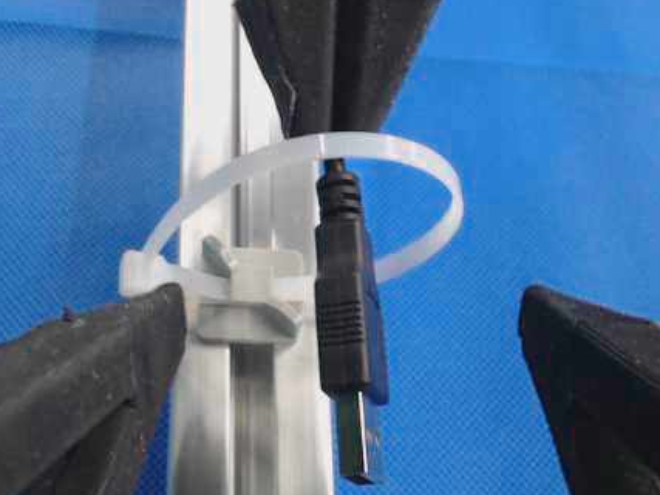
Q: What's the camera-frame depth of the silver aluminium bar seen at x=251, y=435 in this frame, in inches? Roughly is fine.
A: It's about 7 in away.
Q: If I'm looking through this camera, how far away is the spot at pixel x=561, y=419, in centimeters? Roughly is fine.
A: I'd estimate 14 cm.
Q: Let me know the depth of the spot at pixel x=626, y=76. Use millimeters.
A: Somewhere near 272 mm.
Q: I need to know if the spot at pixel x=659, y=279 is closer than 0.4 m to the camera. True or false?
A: True
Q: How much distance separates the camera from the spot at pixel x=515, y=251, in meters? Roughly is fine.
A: Close to 0.24 m.
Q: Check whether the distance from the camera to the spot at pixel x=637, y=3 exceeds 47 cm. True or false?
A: False
